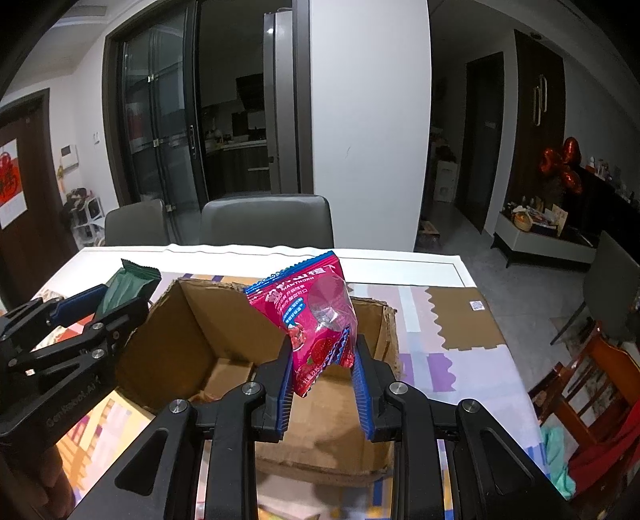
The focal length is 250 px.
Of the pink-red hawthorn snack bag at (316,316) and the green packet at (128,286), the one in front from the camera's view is the pink-red hawthorn snack bag.
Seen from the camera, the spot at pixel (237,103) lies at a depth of 2834 mm.
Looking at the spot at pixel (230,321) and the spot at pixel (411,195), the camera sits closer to the spot at pixel (230,321).
